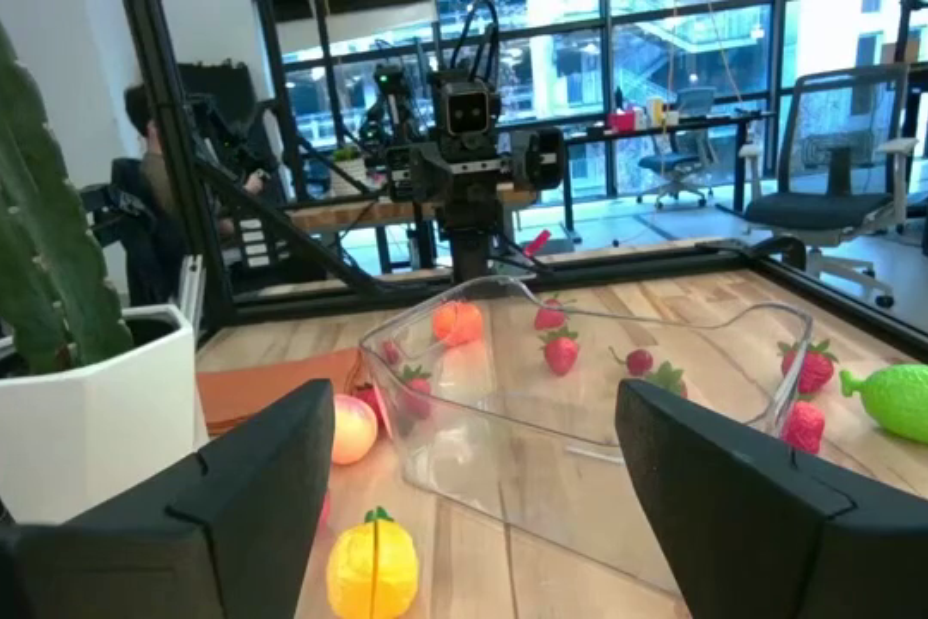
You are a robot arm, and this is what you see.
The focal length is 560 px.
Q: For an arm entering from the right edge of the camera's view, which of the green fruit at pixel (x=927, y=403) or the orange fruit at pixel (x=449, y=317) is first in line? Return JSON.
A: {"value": "the green fruit"}
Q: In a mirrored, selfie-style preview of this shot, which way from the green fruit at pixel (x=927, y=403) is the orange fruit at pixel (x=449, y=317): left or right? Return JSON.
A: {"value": "right"}
